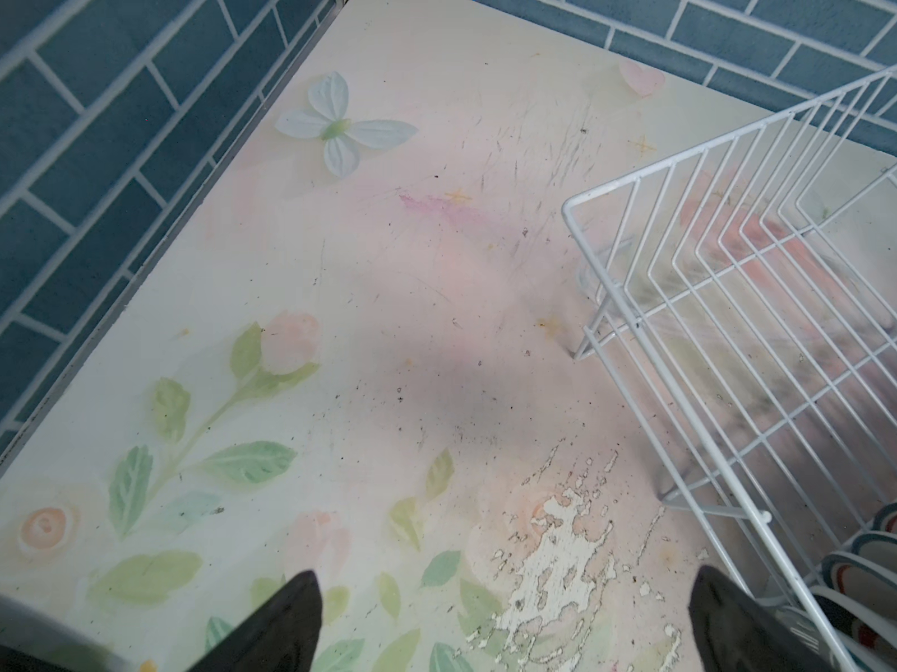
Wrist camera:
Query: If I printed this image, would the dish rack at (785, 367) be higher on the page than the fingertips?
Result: yes
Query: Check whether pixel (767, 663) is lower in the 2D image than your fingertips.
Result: yes
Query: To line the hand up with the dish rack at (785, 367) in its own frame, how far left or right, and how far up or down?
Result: right: 9.3 inches and down: 2.0 inches
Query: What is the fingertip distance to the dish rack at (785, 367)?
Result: approx. 12.7 inches
